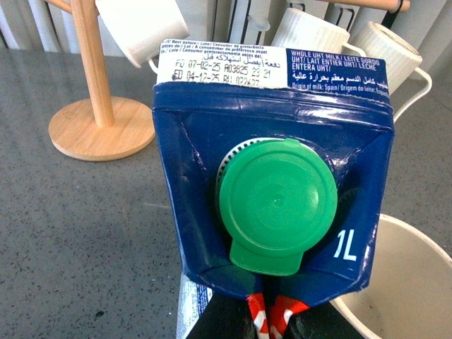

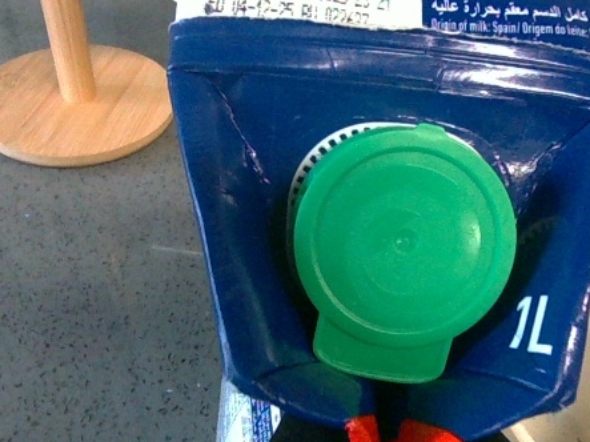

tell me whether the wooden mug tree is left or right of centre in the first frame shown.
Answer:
left
